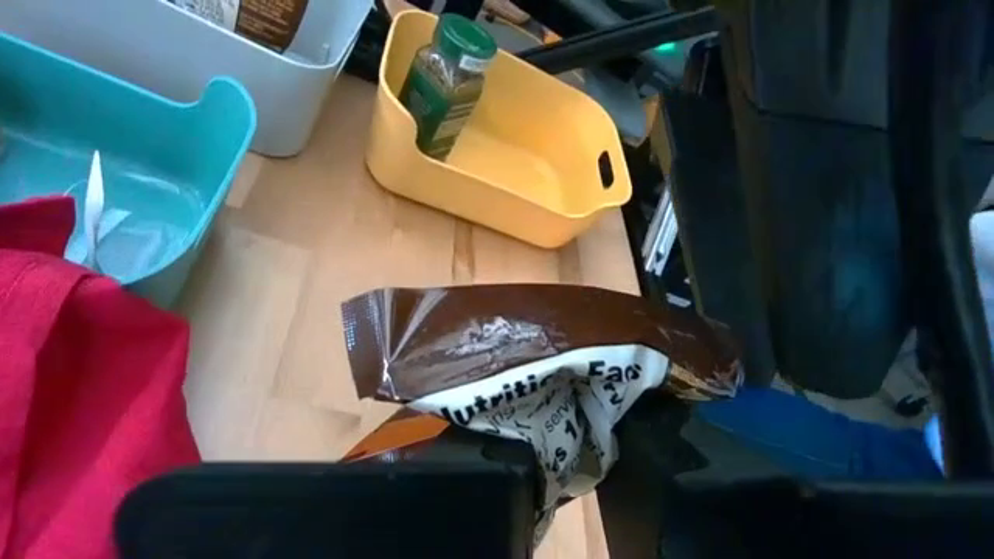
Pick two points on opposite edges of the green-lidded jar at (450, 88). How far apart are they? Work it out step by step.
Physical span ≈ 5.1 cm
Edges: (412, 67), (476, 102)
Span in the image = √((476 - 412)² + (102 - 67)²) = 73 px
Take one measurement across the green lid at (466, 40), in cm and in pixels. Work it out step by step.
Physical span ≈ 4.2 cm
Edges: (435, 30), (495, 50)
Span in the image = √((495 - 435)² + (50 - 30)²) = 63 px
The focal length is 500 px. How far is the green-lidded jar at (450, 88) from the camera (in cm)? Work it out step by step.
Depth = focal length × physical span / span in the image = 500 × 5.1 / 73 = 34.9 cm
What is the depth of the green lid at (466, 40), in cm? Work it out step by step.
Depth = focal length × physical span / span in the image = 500 × 4.2 / 63 = 33.3 cm
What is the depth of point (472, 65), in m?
0.343
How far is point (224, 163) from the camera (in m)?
0.264
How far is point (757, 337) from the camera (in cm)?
11.0
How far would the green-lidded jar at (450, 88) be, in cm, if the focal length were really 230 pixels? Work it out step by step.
Depth = focal length × physical span / span in the image = 230 × 5.1 / 73 = 16.1 cm
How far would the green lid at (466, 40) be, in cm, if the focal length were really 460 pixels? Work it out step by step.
Depth = focal length × physical span / span in the image = 460 × 4.2 / 63 = 30.7 cm
